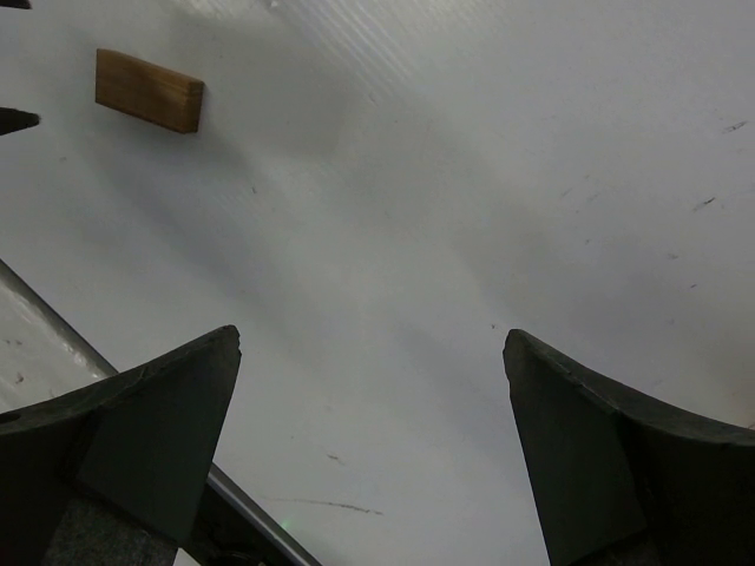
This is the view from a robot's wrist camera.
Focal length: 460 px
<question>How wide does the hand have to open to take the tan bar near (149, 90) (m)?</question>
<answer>That'd be about 0.031 m.</answer>
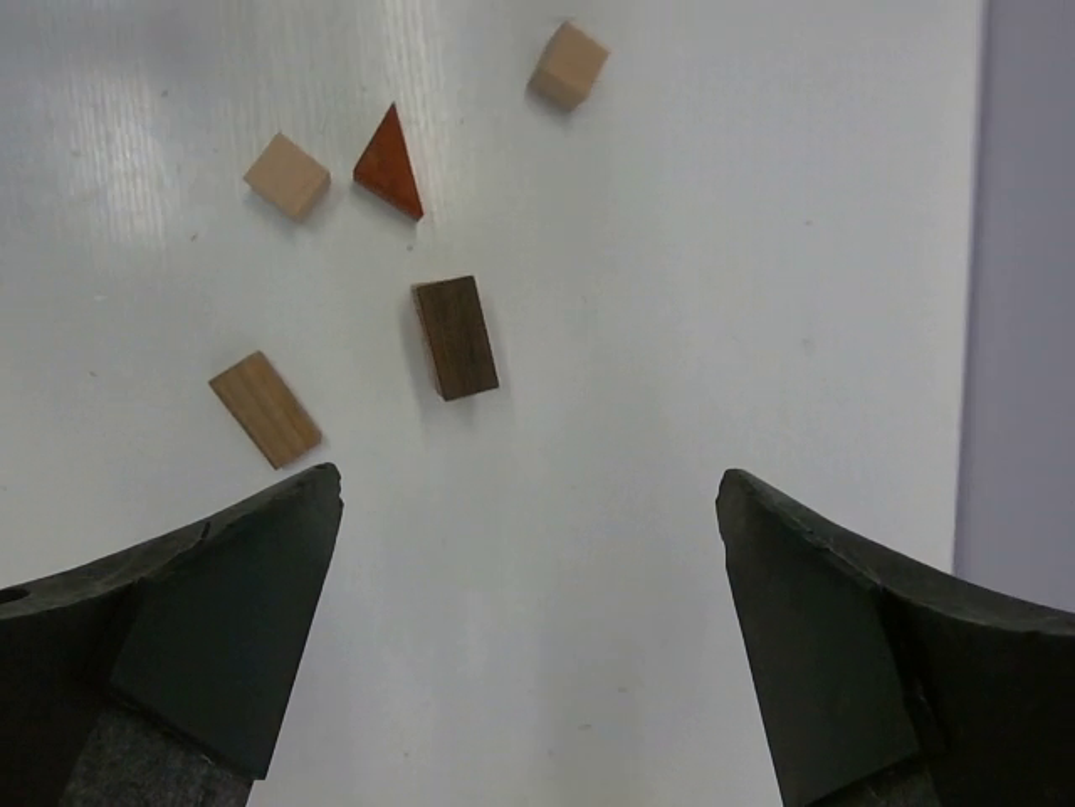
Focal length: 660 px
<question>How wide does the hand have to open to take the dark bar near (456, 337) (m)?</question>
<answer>That'd be about 0.030 m.</answer>
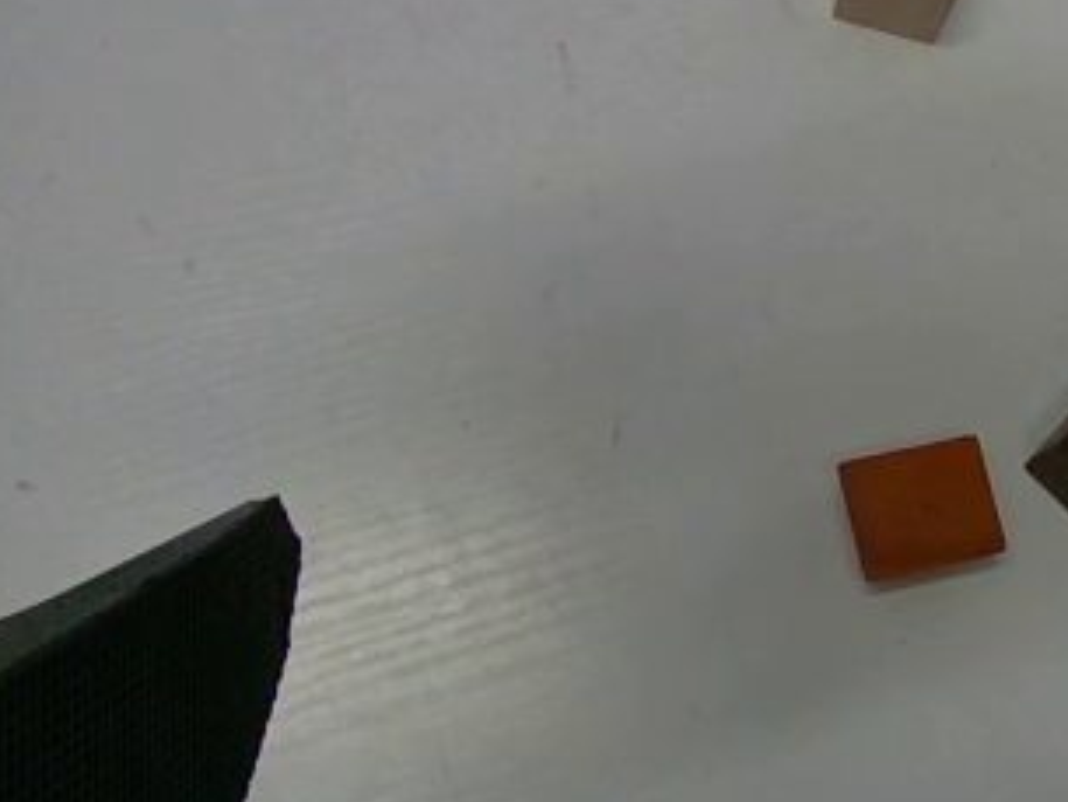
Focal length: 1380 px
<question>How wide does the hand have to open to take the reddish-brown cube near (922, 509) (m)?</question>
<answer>That'd be about 0.037 m.</answer>
